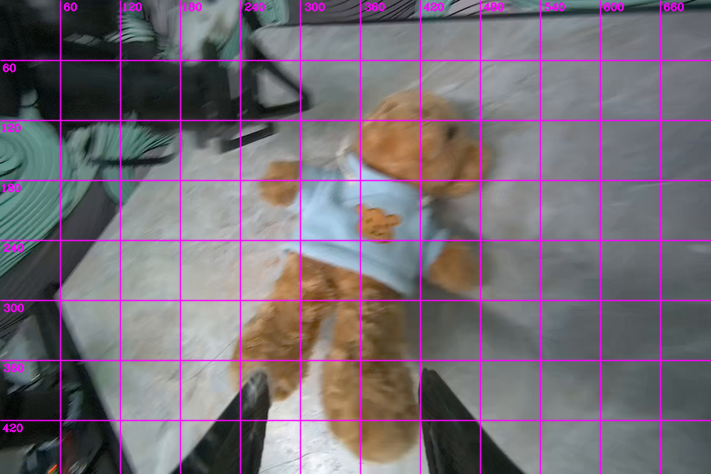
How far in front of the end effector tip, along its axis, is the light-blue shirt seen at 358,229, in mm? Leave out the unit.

141

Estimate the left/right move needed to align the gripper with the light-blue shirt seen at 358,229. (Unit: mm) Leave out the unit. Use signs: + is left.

-16

